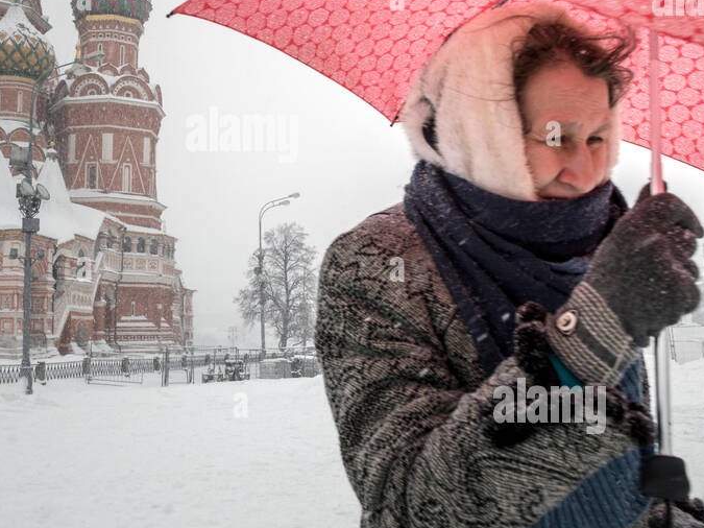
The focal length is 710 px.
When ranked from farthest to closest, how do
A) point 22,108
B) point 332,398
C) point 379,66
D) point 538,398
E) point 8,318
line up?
1. point 22,108
2. point 8,318
3. point 379,66
4. point 332,398
5. point 538,398

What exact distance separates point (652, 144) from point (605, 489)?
650 millimetres

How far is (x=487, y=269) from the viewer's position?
1245 millimetres

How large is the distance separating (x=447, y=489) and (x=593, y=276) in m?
0.35

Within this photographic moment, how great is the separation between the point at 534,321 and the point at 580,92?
1.74 ft

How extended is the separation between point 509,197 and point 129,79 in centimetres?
3259

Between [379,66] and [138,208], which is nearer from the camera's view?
[379,66]

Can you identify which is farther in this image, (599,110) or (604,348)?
(599,110)

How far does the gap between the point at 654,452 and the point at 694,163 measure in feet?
3.68

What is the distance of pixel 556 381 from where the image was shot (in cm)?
101

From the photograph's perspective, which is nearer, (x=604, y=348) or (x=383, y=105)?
(x=604, y=348)

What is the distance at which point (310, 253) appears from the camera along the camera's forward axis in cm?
2956

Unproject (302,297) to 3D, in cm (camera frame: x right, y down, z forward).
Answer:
(-213, 138, 3046)

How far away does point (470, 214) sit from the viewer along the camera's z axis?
1289mm

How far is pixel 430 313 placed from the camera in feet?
4.02

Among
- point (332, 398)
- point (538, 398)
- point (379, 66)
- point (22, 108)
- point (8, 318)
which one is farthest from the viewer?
point (22, 108)

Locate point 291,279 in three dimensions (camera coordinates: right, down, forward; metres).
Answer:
(-2.55, 0.59, 29.72)

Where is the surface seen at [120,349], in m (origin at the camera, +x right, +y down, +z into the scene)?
(-9.42, 3.47, 28.56)

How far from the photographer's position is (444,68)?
1336 millimetres

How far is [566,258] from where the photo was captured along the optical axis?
4.31ft

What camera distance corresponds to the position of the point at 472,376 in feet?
4.04

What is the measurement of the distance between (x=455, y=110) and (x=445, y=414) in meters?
0.53

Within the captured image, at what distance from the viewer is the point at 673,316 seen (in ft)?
3.37
